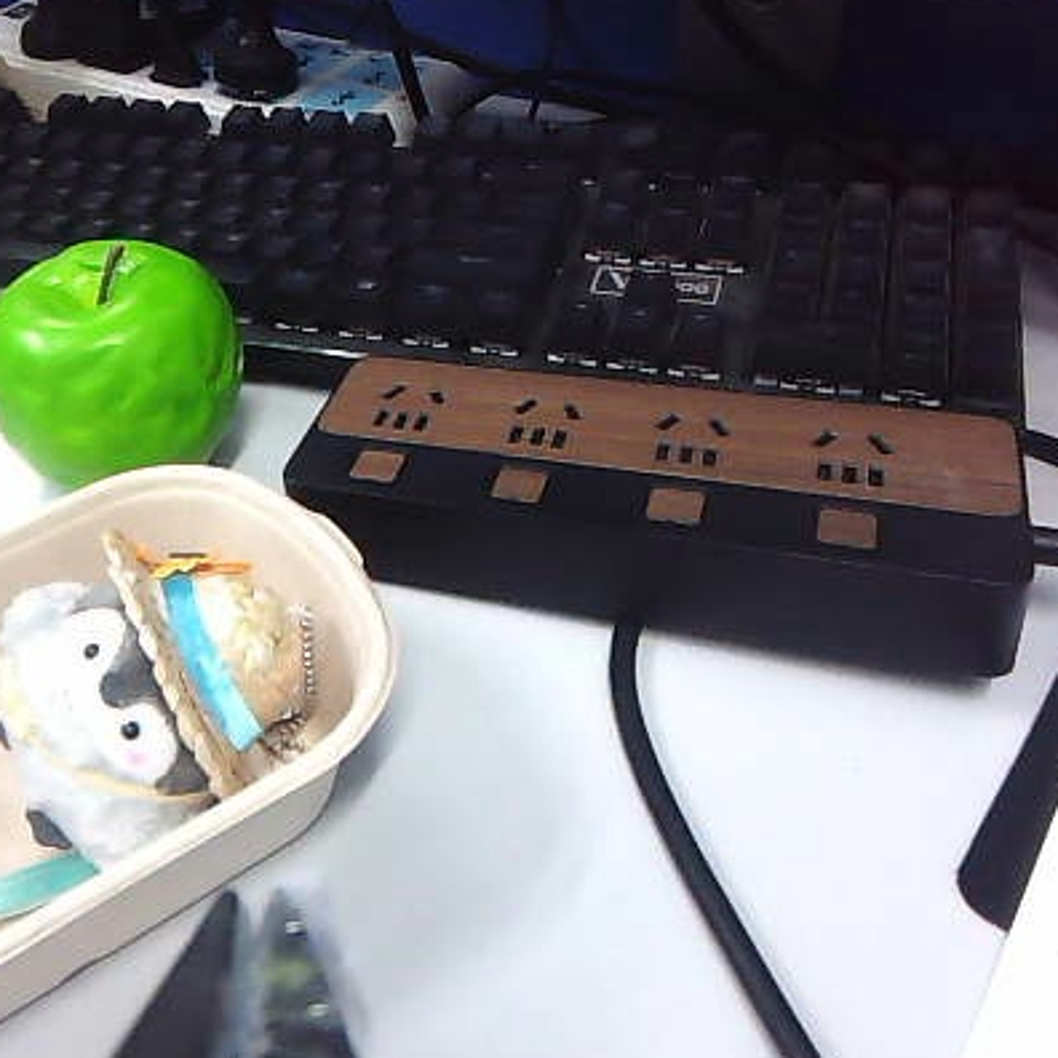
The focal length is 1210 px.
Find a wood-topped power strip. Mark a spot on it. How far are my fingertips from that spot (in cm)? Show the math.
Where the fingertips would meet: pixel (251, 902), depth ≈ 9.6 cm
Wood-topped power strip: pixel (768, 519), depth ≈ 31.6 cm
Forward = object depth - fingertip depth = 31.6 - 9.6 = 22.0 cm
Right of the fingertips ≈ 11.3 cm
Down from the fingertips ≈ -1.4 cm
Straight-line distance = √(forward² + right² + down²) = √(22.0² + 11.3² + (-1.4)²) = 24.8 cm
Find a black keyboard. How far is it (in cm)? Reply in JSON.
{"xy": [666, 252], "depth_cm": 41.4}
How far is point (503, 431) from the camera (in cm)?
35.7
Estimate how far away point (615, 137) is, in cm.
46.1
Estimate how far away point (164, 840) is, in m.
0.241
